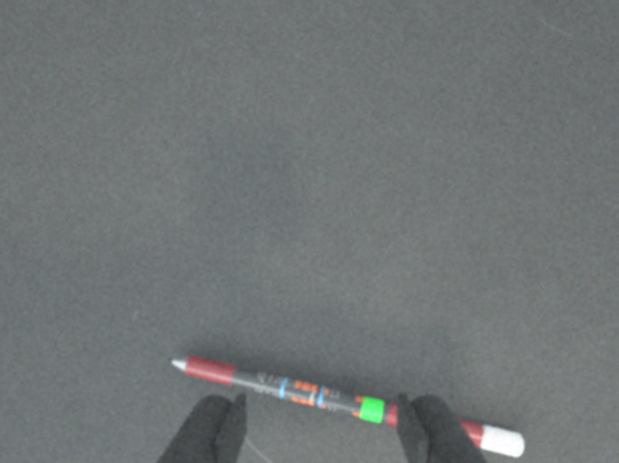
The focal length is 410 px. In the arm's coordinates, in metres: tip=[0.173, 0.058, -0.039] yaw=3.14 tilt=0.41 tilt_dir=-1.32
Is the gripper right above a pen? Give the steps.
Pen: at (333, 399)
Spot straight below the gripper: (332, 406)
Offset right in the picture ~ 0.000 m
Offset up in the picture ~ 0.002 m
Picture right, in the arm's axes = (cos(yaw), sin(yaw)) = (cos(3.14), sin(3.14)) = (-1.000, 0.002)
Picture up, in the arm's axes = (-sin(yaw), cos(yaw)) = (-0.002, -1.000)
Move = offset right * picture right + offset up * picture up = 0.000 * (-1.000, 0.002) + 0.002 * (-0.002, -1.000) = (0.000, -0.002) m
Target = tip + move = (0.173, 0.058) + (0.000, -0.002) = (0.173, 0.056) m
Length of the move = sqrt(0.000**2 + (-0.002)**2) = 0.002 m
Lined up (within 0.02 m)? 0.002 < 0.02, so yes
